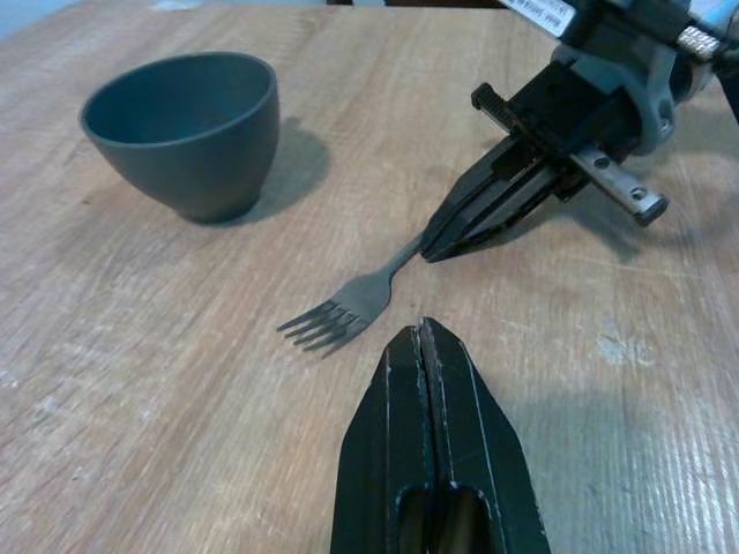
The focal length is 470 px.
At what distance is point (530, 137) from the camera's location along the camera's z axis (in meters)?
0.20

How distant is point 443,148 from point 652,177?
123 millimetres

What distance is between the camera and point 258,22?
0.47 metres

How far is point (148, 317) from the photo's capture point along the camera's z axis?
0.22m

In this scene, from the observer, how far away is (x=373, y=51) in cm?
40.6

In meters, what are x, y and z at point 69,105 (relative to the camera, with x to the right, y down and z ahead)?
(-0.241, -0.135, 0.366)

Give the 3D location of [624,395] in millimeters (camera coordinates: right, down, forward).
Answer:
(97, 47, 178)

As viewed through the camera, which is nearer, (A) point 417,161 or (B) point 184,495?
(B) point 184,495

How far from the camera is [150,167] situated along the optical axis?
0.21 metres

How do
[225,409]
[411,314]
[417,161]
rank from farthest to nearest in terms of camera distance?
[417,161] → [411,314] → [225,409]

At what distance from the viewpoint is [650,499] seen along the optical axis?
15.4 centimetres

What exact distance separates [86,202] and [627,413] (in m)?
0.30

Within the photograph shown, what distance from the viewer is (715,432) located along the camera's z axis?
167 mm

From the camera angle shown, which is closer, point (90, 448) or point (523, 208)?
point (90, 448)

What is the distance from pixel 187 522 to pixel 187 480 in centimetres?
1.4

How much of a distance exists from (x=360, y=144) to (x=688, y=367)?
21.8 centimetres

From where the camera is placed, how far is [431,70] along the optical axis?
1.229 ft

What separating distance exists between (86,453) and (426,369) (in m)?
0.16

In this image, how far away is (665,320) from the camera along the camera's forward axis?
20.1 centimetres

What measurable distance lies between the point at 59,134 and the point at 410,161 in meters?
0.26

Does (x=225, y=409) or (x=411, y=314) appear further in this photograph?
(x=411, y=314)

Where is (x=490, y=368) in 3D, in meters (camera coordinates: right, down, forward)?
(0.048, 0.038, 0.190)

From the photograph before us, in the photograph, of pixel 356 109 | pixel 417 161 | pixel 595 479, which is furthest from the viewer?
pixel 356 109
